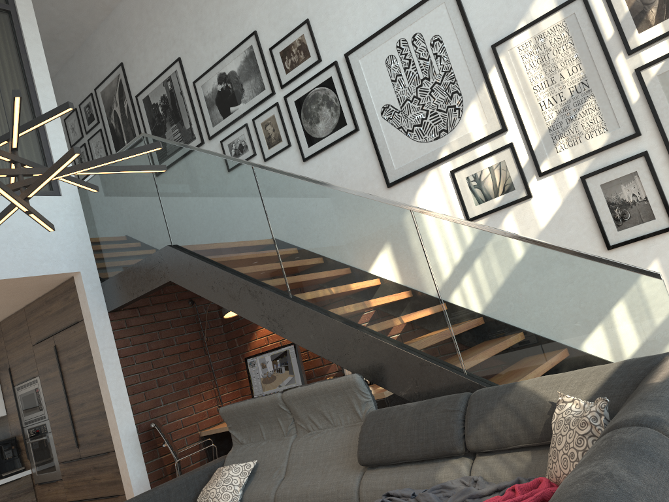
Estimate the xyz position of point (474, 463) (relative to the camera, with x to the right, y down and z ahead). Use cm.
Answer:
(64, 96, 263)

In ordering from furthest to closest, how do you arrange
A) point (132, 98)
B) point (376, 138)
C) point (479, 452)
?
point (132, 98) > point (376, 138) > point (479, 452)

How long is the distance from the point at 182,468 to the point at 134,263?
1890mm

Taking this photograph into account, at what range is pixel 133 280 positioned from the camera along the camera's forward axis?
482 cm

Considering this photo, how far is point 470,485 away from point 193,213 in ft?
9.16

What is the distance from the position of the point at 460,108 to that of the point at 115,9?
15.3 feet

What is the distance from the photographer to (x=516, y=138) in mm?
3990

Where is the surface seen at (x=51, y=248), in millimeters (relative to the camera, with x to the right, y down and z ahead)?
(-2395, -25, 4899)

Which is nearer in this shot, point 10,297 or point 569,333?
point 569,333

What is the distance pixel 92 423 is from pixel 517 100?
14.3ft

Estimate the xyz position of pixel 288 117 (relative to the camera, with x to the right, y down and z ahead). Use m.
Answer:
(-0.42, -1.20, 5.25)

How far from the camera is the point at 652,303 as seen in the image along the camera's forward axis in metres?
2.51

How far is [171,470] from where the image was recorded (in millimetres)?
5063

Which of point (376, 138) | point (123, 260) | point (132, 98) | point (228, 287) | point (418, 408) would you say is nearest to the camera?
point (418, 408)

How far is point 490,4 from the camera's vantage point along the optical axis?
4.04 metres

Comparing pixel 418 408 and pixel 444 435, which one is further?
pixel 418 408

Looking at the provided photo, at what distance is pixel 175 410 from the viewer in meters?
5.29

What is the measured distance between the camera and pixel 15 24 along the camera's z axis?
17.6 ft

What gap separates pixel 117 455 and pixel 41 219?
10.6 feet

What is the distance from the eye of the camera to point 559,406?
7.65 ft

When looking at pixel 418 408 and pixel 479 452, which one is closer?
pixel 479 452

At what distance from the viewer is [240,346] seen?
19.2 feet

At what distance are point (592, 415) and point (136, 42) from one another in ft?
20.4
